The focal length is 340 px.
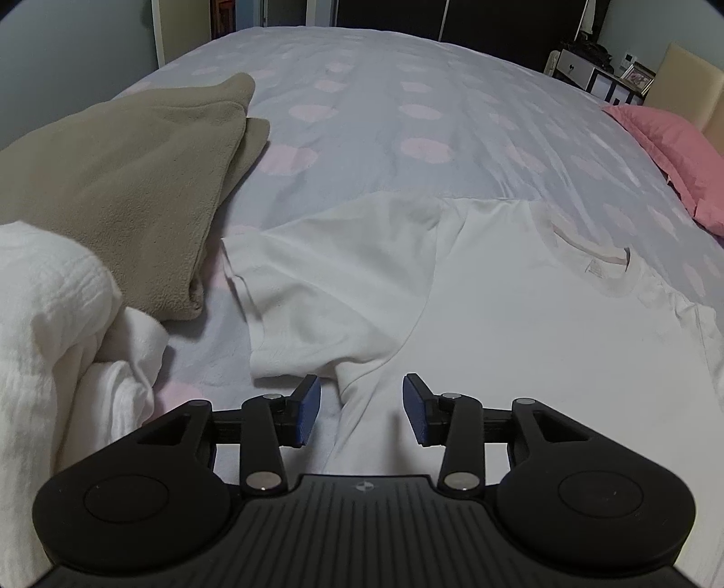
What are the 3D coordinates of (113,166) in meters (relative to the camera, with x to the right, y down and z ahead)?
(-0.219, -0.117, 0.211)

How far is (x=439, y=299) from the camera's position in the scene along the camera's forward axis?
0.255 meters

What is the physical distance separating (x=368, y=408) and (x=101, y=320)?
158 mm

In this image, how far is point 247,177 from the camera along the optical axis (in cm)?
31.9

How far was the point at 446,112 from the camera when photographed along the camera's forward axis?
503mm

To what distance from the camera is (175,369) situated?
196mm

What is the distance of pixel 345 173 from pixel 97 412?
0.315 m

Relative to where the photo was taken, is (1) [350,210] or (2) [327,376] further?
(1) [350,210]

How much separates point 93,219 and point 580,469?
0.964 ft

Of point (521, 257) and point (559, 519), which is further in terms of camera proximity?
point (521, 257)

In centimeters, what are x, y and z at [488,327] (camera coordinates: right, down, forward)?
(9.1, 1.9, 24.7)

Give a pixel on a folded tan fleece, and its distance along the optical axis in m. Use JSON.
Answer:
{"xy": [127, 181], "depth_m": 0.201}

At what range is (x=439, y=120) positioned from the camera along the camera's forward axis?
0.477 metres

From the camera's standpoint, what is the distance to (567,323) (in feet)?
0.859

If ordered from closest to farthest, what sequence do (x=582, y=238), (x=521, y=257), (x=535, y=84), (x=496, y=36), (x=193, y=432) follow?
(x=193, y=432) < (x=521, y=257) < (x=582, y=238) < (x=535, y=84) < (x=496, y=36)

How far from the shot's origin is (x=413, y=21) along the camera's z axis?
1475 mm

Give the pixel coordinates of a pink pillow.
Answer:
(670, 149)

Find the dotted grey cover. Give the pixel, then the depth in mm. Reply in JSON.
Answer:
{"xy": [407, 90], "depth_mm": 545}

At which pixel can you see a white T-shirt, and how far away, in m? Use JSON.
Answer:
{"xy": [521, 316], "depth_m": 0.258}

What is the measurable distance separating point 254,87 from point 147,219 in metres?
0.219

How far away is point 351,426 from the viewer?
189 millimetres
